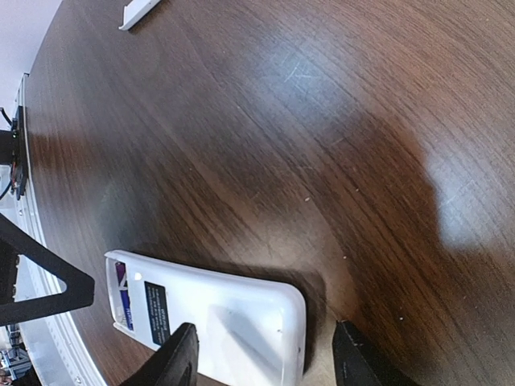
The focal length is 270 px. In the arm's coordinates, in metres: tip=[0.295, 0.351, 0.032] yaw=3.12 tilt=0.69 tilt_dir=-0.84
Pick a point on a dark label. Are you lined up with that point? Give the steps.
Dark label: pixel (156, 293)
Where the gripper would land if lowered vertically: (267, 335)
Offset right in the picture ≈ -0.063 m
Offset up in the picture ≈ 0.007 m
Picture right, in the arm's axes = (cos(yaw), sin(yaw)) = (cos(3.12), sin(3.12)) = (-1.000, 0.022)
Picture up, in the arm's axes = (-sin(yaw), cos(yaw)) = (-0.022, -1.000)
Move = offset right · picture right + offset up · picture up = -0.063 · (-1.000, 0.022) + 0.007 · (-0.022, -1.000) = (0.063, -0.008) m
New position = tip + move = (0.295, 0.351) + (0.063, -0.008) = (0.358, 0.343) m
Length of the move = √(0.063² + (-0.008)²) = 0.064 m
Lined up (within 0.02 m)? 0.064 ≥ 0.02, so no
